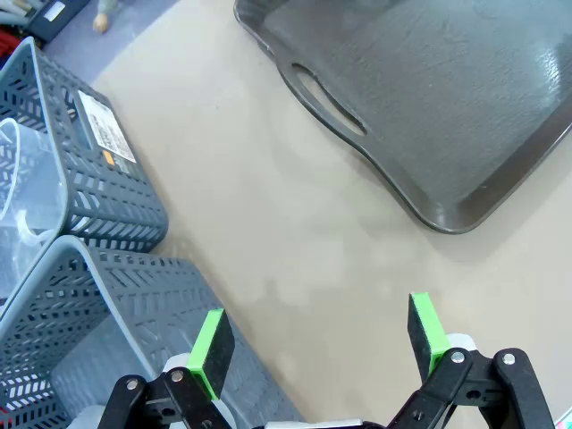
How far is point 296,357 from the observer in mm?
244

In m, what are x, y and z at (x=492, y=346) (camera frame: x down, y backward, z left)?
(0.100, -0.208, -0.163)

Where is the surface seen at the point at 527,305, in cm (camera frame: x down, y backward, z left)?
(6.9, -20.4, -19.3)

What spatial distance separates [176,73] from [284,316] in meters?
0.257

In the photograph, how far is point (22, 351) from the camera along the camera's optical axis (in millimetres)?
214

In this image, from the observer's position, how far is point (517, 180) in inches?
7.54

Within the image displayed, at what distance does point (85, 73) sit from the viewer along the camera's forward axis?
63.97 inches

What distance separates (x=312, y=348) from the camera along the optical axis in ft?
0.795

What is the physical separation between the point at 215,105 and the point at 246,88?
32 millimetres

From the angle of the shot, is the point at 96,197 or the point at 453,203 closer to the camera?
the point at 96,197

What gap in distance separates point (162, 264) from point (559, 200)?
324mm

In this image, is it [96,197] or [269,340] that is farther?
[269,340]

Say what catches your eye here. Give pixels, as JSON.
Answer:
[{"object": "clear plastic beaker", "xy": [26, 201]}, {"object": "grey mesh basket", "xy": [112, 174]}]

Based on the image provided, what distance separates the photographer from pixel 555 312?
196mm

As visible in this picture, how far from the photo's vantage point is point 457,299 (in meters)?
0.220

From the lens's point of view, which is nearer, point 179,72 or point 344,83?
point 344,83

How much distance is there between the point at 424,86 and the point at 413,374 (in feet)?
0.762

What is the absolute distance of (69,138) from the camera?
183mm
